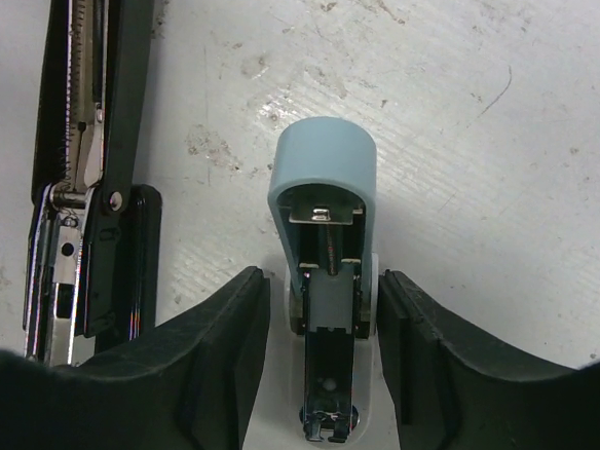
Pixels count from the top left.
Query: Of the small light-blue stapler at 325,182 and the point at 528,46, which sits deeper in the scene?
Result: point at 528,46
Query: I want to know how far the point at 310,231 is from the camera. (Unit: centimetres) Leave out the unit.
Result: 10.8
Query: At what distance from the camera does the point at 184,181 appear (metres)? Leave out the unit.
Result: 0.160
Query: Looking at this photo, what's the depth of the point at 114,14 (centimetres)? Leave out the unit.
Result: 13.6
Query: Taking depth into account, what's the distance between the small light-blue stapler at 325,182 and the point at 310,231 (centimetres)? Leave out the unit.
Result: 2.6
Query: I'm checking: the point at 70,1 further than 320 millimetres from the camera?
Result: nope
